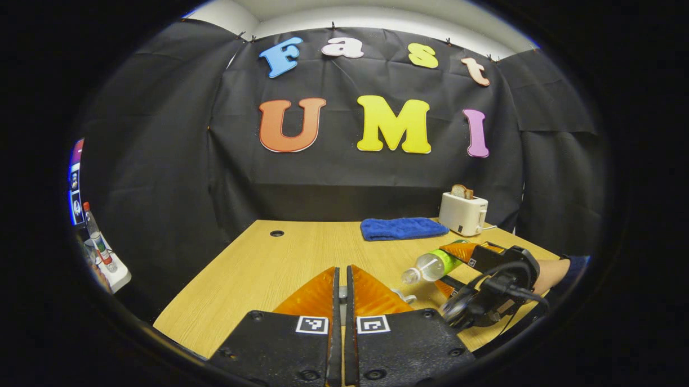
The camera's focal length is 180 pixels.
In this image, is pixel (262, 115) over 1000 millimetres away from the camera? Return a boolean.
False
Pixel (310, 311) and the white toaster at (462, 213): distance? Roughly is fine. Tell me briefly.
Around 647 millimetres, point to point.
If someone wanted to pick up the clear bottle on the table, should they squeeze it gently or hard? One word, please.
Gently
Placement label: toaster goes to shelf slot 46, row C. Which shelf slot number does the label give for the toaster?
Slot 46
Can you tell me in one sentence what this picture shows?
A fisheye view shows a gripper with orange fingers over a wooden table, with a white toaster, a blue cloth and a clear bottle in front of a black curtain with colourful letters.
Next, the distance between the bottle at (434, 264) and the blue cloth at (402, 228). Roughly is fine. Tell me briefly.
That's roughly 395 millimetres.
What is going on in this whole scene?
A gripper with orange fingers and square black-and-white markers points toward a light wooden table holding a blue cloth, a white toaster and a clear bottle. A second gripper-like device, with an arm behind it, reaches in from the right near the bottle. Black fabric hangs behind the table, with colourful letters spelling "Fast UMI".
